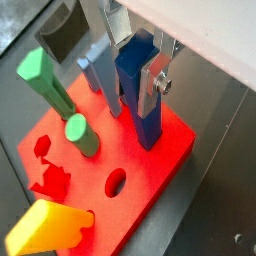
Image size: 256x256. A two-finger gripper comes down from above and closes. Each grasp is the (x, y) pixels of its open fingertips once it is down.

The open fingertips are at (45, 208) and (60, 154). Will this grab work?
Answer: Yes

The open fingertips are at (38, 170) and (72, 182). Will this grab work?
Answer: Yes

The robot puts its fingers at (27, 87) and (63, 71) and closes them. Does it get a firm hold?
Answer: Yes

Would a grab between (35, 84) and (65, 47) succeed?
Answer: No

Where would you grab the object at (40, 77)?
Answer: [[30, 101], [62, 63]]

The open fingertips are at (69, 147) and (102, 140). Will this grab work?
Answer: Yes

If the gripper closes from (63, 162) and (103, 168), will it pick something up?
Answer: No

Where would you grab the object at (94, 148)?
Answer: [[73, 156], [97, 121]]

